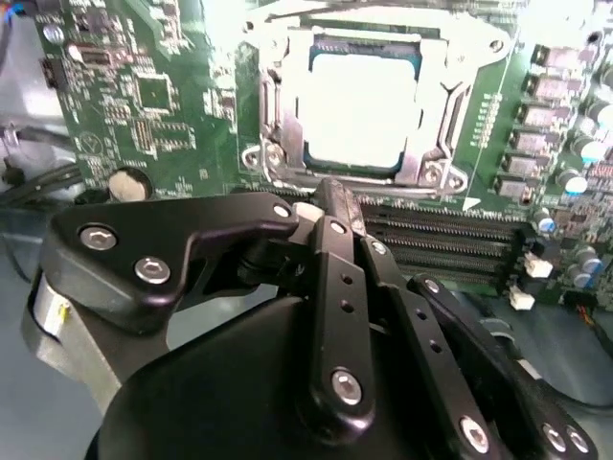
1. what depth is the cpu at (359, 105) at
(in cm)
Approximately 15.3 cm.
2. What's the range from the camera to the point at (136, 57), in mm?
That's 165 mm.
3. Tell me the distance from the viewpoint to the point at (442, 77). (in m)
0.144 m, roughly.
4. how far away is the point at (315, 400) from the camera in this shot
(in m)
Around 0.060 m.
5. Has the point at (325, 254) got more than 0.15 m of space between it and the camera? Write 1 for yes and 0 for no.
0
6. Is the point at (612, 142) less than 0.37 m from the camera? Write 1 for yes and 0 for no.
1
